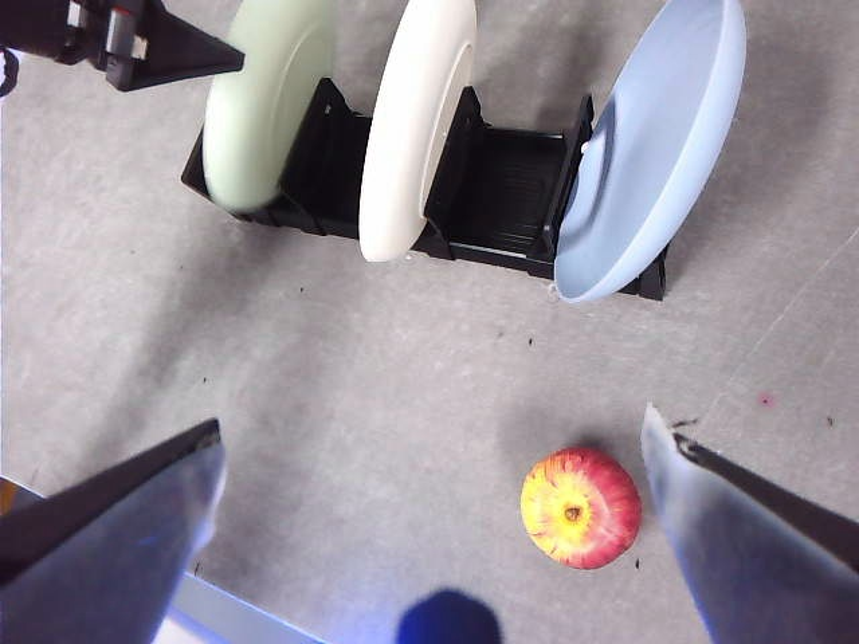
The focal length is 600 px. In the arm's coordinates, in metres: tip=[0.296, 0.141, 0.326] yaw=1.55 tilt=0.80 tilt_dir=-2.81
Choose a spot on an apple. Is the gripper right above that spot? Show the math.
Apple: pixel (580, 497)
Spot straight below the gripper: (588, 520)
Error right in the image: about 0.003 m
Error up in the image: about 0.009 m
Image right, in the arm's axes = (cos(yaw), sin(yaw)) = (cos(1.55), sin(1.55)) = (0.021, 1.000)
Image up, in the arm's axes = (-sin(yaw), cos(yaw)) = (-1.000, 0.021)
Move = error right * image right + error up * image up = 0.003 * (0.021, 1.000) + 0.009 * (-1.000, 0.021) = (-0.009, 0.003) m
Goal = tip + move = (0.296, 0.141) + (-0.009, 0.003) = (0.287, 0.144) m
Distance to move = sqrt((-0.009)^2 + 0.003^2) = 0.009 m
Lined up (within 0.02 m)? 0.009 < 0.02, so yes
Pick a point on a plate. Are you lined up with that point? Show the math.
Plate: pixel (604, 220)
Spot straight below the gripper: (588, 520)
Error right in the image: about 0.032 m
Error up in the image: about 0.198 m
Image right, in the arm's axes = (cos(yaw), sin(yaw)) = (cos(1.55), sin(1.55)) = (0.021, 1.000)
Image up, in the arm's axes = (-sin(yaw), cos(yaw)) = (-1.000, 0.021)
Move = error right * image right + error up * image up = 0.032 * (0.021, 1.000) + 0.198 * (-1.000, 0.021) = (-0.197, 0.036) m
Goal = tip + move = (0.296, 0.141) + (-0.197, 0.036) = (0.099, 0.177) m
Distance to move = sqrt((-0.197)^2 + 0.036^2) = 0.200 m
Lined up (within 0.02 m)? 0.200 >= 0.02, so no
